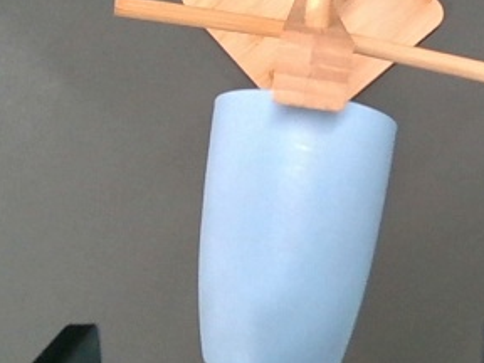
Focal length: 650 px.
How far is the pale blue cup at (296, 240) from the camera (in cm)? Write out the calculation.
Physical span ≈ 6.7 cm
Opposite edges: (202, 227), (372, 252)
Apparent span = √((372 - 202)² + (252 - 227)²) = 172 px
Depth = focal length × physical span / apparent span = 650 × 6.7 / 172 = 25.3 cm
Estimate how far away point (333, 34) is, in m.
0.226
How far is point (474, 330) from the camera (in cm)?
61.6
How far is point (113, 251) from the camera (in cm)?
59.2
